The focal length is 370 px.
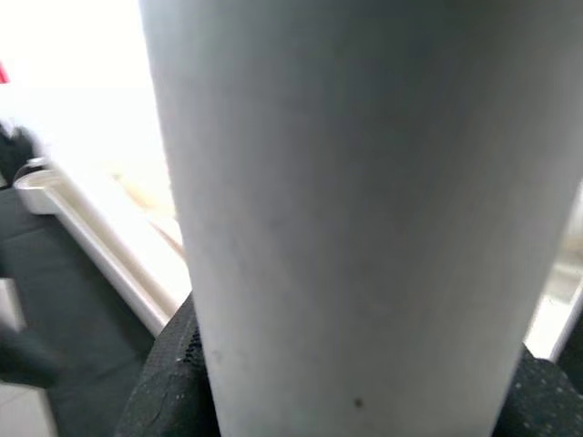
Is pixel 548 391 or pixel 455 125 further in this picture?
pixel 548 391

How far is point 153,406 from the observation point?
6.2 centimetres

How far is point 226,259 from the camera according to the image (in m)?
0.06

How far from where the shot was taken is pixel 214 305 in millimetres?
62

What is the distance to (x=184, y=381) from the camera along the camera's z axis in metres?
0.07

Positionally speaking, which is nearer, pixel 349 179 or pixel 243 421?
pixel 349 179

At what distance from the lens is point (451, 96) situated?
42mm

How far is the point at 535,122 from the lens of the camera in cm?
4.5

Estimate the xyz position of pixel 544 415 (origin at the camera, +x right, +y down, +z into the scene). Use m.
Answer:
(0.043, 0.035, 0.063)

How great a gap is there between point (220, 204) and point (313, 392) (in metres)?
0.03

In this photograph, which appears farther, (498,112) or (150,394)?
(150,394)

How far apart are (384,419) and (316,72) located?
0.180ft

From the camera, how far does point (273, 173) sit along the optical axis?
48 millimetres

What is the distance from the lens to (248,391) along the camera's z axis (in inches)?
2.53

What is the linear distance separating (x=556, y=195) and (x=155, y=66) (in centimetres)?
5.9

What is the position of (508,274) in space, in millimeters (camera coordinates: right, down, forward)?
(31, 9, 52)

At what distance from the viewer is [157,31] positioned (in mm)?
49

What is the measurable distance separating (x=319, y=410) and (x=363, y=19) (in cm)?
5.8

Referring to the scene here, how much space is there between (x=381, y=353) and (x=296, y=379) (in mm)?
15

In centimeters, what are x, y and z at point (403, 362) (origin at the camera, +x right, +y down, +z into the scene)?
(1.7, 2.3, 5.6)

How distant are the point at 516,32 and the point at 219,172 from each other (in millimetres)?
39
